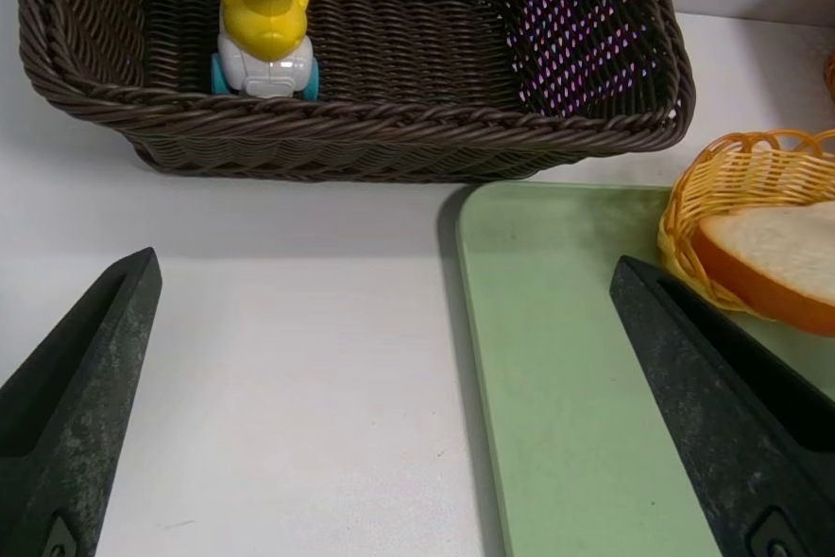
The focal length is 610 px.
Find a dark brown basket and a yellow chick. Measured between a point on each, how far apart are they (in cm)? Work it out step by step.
Dark brown basket: at (395, 126), depth ≈ 24.9 cm
Yellow chick: at (267, 22), depth ≈ 29.7 cm
Gap across the image ≈ 8.6 cm
Depth gap = 29.7 − 24.9 = 4.8 cm
Distance = √(gap across the image² + depth gap²) = √(8.6² + 4.8²) = 9.8 cm
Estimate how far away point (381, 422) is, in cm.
30.2
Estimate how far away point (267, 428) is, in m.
0.291
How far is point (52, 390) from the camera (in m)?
0.082
